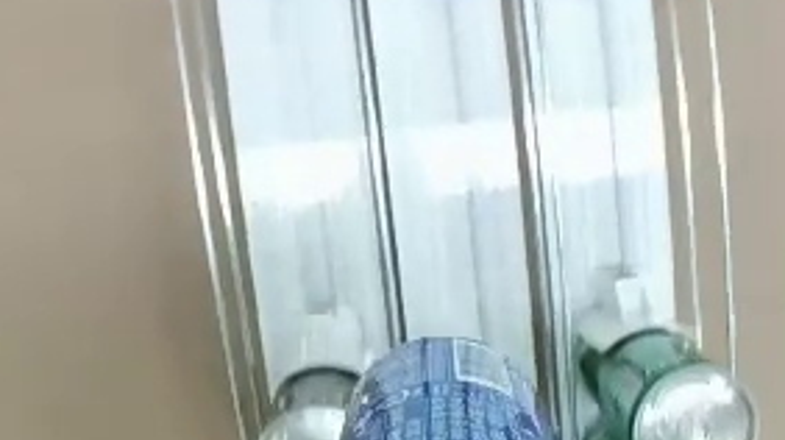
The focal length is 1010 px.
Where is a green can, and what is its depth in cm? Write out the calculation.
Location: (683, 416)
Edges: (617, 436), (728, 371)
Size in pixels = √((728 - 617)² + (436 - 371)²) = 129 px
Actual size ≈ 5.1 cm
Depth = focal length · actual size / size in pixels = 1010 · 5.1 / 129 = 39.9 cm
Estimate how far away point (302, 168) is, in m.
0.484
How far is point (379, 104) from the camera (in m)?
0.477
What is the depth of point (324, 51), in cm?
47.0
